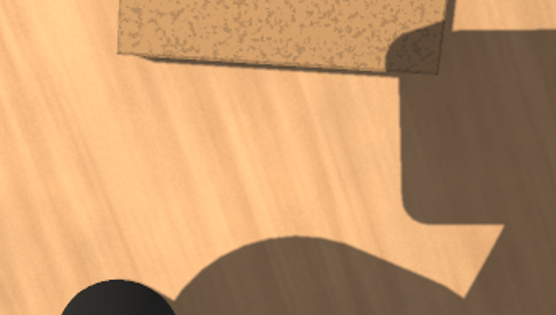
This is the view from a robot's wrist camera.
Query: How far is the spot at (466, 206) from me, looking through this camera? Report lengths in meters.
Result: 0.232 meters
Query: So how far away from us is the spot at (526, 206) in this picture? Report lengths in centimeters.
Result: 23.4 centimeters
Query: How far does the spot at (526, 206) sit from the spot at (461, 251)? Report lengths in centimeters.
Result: 2.2 centimeters
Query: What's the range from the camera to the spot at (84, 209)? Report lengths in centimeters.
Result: 22.3 centimeters
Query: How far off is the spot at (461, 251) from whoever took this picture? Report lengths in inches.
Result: 9.2 inches
